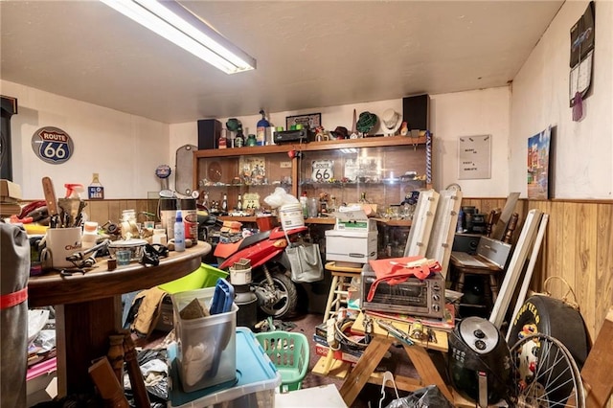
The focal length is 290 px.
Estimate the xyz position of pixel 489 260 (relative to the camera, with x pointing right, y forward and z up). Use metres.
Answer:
(1.56, 2.50, -0.48)

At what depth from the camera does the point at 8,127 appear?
2963 millimetres

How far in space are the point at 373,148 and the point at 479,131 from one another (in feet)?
3.83

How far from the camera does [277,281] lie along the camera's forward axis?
2959 millimetres

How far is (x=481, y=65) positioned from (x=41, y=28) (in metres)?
3.46

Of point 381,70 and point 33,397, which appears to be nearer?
point 33,397

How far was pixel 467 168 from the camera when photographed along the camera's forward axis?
3318mm

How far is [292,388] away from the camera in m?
1.64

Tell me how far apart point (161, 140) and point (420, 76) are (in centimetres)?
390

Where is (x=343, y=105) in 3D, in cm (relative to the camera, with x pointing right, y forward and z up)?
(48, 383, 128)

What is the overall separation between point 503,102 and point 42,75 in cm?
466

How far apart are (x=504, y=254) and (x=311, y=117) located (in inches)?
108

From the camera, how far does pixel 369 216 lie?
3020mm

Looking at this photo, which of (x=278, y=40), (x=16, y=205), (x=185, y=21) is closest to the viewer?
(x=16, y=205)

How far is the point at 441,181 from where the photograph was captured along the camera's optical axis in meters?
3.46

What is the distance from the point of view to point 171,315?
2621mm

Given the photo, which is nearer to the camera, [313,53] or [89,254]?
[89,254]

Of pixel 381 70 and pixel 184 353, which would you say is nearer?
pixel 184 353

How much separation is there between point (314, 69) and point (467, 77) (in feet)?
5.06

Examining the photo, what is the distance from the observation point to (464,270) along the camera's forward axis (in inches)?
95.8

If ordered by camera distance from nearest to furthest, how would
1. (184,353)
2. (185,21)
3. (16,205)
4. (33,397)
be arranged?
1. (16,205)
2. (184,353)
3. (33,397)
4. (185,21)

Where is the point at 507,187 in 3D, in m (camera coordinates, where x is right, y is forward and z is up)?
(2.16, 3.15, 0.18)

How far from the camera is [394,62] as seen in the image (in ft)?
8.54
